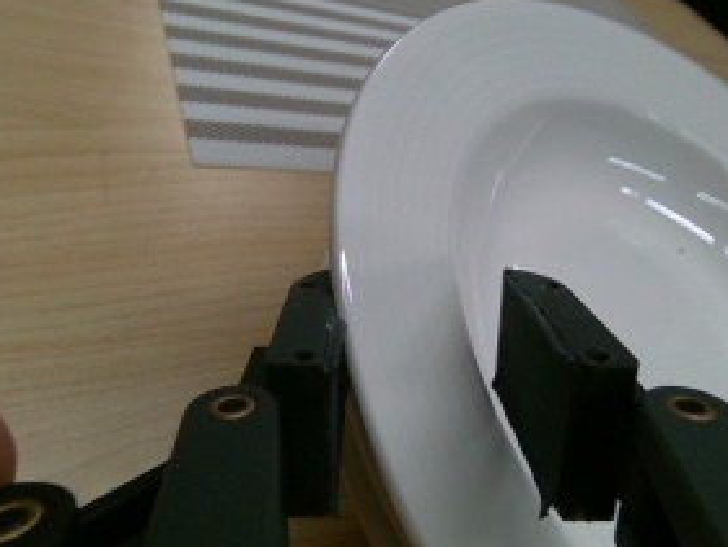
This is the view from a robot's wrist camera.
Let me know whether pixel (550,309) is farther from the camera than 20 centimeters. Nope
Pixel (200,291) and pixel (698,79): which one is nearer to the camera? Pixel (200,291)
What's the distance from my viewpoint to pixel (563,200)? Around 17.5 centimeters
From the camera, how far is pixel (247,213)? Around 19.5 centimeters
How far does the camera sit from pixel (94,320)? Around 15.1 centimeters
